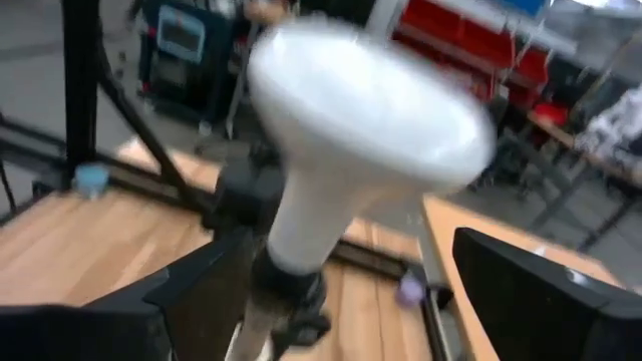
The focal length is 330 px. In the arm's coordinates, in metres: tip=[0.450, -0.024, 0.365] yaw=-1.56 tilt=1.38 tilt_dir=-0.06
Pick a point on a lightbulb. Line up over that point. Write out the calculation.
Lightbulb: at (362, 119)
Spot straight below the gripper: (354, 236)
Error right in the image ~ -0.012 m, after correcting for the viewing angle (in raw pixels, the point is right of the landing spot)
Error up in the image ~ 0.007 m
Image right, in the arm's axes = (cos(yaw), sin(yaw)) = (cos(-1.56), sin(-1.56)) = (0.011, -1.000)
Image up, in the arm's axes = (-sin(yaw), cos(yaw)) = (1.000, 0.011)
Move = error right * image right + error up * image up = -0.012 * (0.011, -1.000) + 0.007 * (1.000, 0.011) = (0.007, 0.012) m
New position = tip + move = (0.450, -0.024) + (0.007, 0.012) = (0.457, -0.012) m
Length of the move = sqrt(0.007**2 + 0.012**2) = 0.014 m
Already lined up (within 0.02 m)? 0.014 < 0.02, so yes
